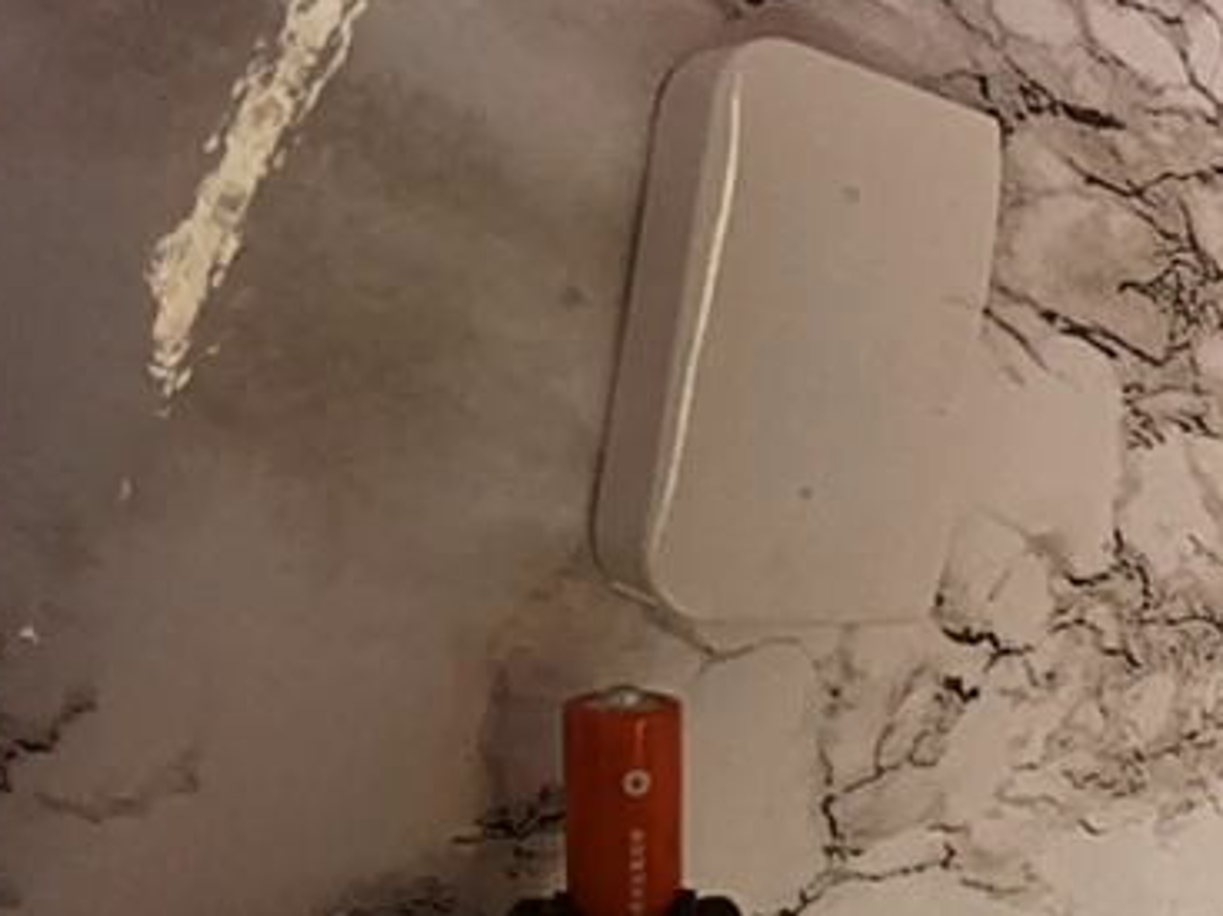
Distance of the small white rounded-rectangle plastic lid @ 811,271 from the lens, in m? 0.103 m
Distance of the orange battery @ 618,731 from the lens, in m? 0.085 m
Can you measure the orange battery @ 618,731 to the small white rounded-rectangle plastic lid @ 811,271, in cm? 4.5 cm
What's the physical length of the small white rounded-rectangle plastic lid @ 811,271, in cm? 5.3 cm
